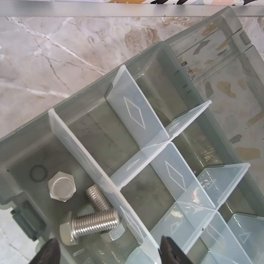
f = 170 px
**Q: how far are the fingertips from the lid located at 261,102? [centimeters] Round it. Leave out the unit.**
34

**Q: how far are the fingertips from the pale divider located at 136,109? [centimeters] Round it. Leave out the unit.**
11

